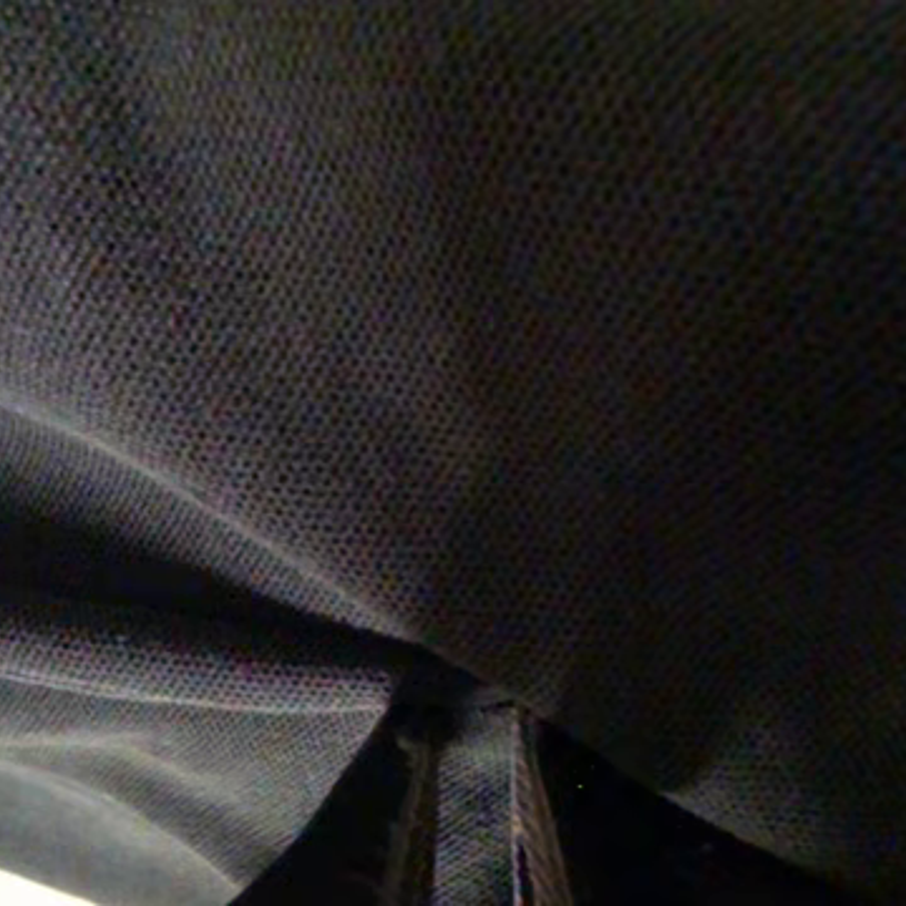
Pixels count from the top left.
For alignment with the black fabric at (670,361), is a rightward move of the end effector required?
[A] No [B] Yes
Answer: [B] Yes
